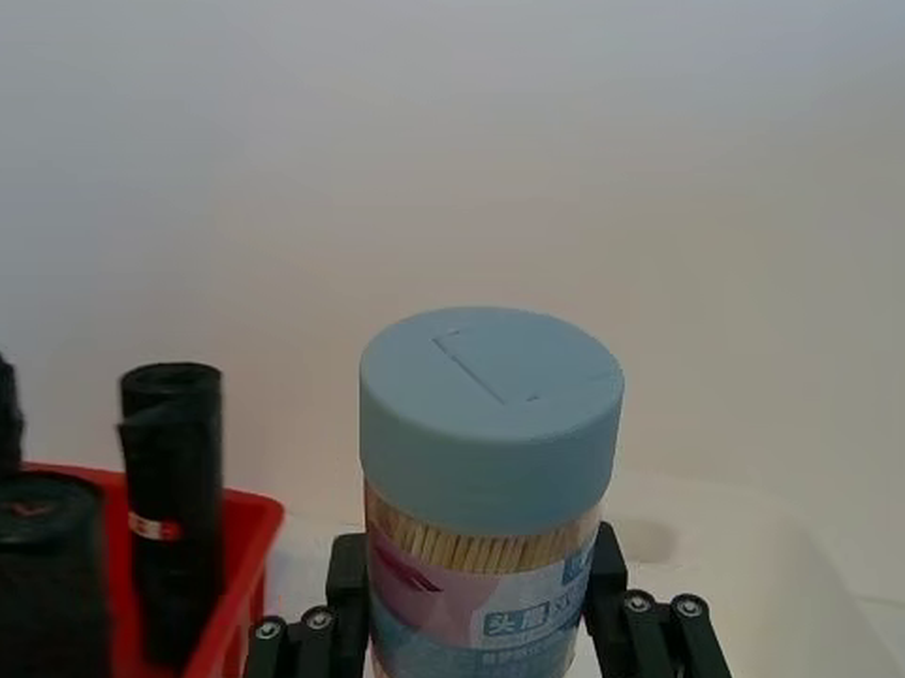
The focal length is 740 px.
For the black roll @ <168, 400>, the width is 4.2 centimeters.
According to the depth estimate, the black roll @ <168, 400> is 33.8 centimeters from the camera.
